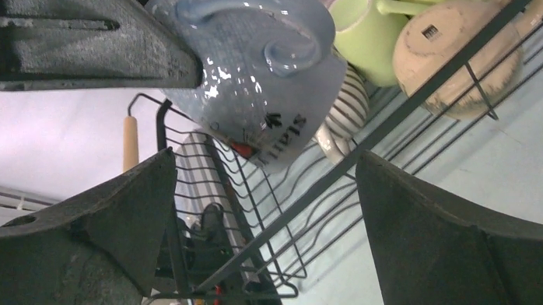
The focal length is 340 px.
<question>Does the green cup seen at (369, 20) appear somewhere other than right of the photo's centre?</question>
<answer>no</answer>
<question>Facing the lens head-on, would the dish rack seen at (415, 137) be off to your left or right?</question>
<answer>left</answer>
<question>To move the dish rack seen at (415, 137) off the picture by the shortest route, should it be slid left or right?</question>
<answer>right</answer>
